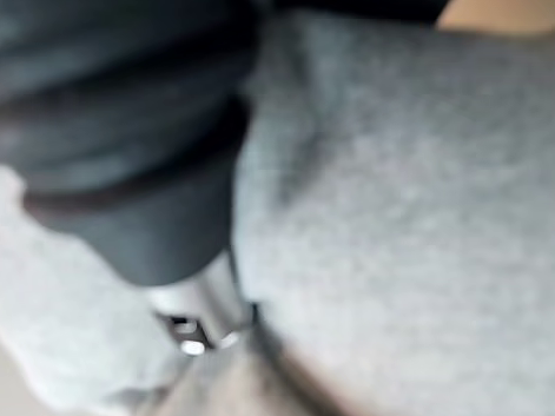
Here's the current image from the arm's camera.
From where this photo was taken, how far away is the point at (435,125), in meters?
Around 0.066 m.

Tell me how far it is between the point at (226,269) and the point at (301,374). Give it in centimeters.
Somewhere around 2.5 cm.

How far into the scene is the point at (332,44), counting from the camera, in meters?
I'd estimate 0.071 m.

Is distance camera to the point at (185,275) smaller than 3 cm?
no

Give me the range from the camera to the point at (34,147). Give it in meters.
Around 0.047 m.

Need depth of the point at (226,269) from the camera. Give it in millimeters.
Depth: 71 mm.

